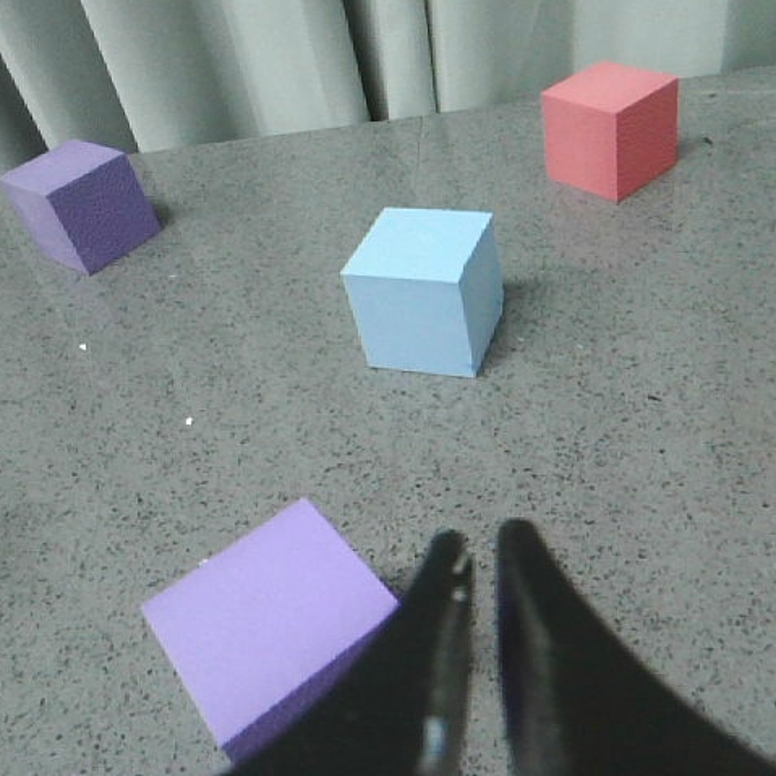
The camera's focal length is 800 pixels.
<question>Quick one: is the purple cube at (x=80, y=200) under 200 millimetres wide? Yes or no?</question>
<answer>Yes</answer>
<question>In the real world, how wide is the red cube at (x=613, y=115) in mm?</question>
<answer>84</answer>
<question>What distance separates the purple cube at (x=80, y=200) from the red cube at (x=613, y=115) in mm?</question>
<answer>334</answer>
